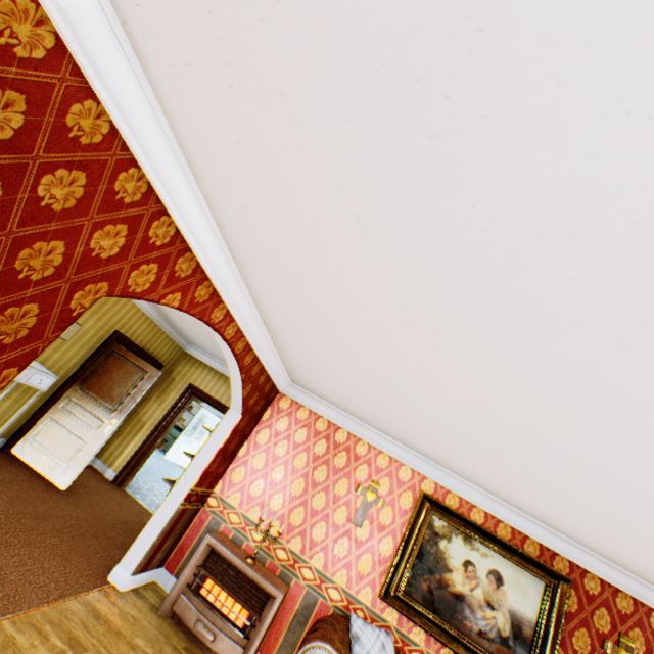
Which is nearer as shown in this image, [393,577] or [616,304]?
[616,304]

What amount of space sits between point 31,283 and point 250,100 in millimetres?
1428

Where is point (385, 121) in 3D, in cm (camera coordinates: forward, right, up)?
(117, 21, 74)

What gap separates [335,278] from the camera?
218 cm

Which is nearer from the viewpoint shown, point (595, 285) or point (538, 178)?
point (538, 178)

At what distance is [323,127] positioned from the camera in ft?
4.33

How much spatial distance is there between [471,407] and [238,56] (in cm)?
267

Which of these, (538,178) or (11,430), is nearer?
(538,178)

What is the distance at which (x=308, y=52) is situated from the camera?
112 centimetres

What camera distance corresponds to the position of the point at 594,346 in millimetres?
1492

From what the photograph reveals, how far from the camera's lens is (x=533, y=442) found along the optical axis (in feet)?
8.48

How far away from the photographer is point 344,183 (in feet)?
4.90

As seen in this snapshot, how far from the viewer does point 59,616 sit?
116 inches

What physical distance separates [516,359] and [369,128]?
57.2 inches

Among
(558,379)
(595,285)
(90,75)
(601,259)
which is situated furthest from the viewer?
(558,379)

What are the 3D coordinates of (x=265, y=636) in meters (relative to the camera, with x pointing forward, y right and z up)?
(3.97, -0.75, -3.75)

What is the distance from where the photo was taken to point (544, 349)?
1.68m

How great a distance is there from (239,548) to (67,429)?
361 centimetres

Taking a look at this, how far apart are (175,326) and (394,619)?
641 cm

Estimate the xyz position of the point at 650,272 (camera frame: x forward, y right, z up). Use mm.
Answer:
(1107, 1095, 185)

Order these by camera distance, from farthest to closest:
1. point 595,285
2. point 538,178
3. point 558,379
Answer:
point 558,379 → point 595,285 → point 538,178

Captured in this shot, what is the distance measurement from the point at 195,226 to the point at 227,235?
0.76 feet

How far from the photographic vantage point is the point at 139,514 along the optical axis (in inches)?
239
